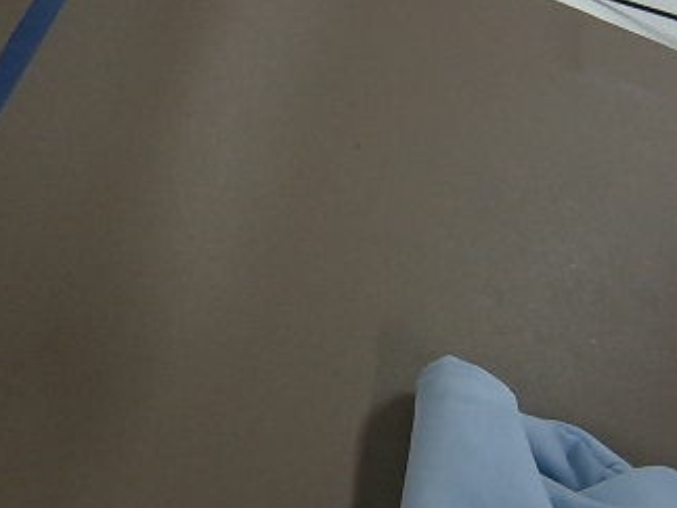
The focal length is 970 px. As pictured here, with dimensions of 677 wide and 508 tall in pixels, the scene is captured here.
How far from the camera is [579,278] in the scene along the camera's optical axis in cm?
35.2

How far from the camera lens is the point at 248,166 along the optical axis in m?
0.332

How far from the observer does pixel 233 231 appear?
318 millimetres

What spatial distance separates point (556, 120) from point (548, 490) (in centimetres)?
15.0

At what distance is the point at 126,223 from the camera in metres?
0.308

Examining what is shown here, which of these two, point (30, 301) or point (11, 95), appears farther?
point (11, 95)

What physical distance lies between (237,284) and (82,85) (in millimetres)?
88

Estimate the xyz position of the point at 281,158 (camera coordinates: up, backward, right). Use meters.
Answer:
(0.033, -0.338, -0.020)

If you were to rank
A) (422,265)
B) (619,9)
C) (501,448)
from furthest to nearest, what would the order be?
(619,9), (422,265), (501,448)

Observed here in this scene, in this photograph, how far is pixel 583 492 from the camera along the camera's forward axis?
31.1 cm

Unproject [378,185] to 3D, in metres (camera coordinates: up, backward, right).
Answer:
(0.024, -0.345, 0.014)

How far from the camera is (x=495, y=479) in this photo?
0.302 metres

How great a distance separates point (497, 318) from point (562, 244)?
0.044 m

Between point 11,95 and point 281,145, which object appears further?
point 281,145

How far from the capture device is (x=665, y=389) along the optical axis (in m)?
0.340

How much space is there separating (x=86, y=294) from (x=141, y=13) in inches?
4.51

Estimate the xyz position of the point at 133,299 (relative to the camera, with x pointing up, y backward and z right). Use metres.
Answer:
(-0.014, -0.297, -0.062)

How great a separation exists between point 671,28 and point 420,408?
399 mm

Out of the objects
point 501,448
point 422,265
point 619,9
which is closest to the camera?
point 501,448

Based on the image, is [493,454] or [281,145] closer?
[493,454]

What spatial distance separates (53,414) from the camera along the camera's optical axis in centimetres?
27.3

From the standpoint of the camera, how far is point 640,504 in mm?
315

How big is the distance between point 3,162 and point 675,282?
0.794 ft
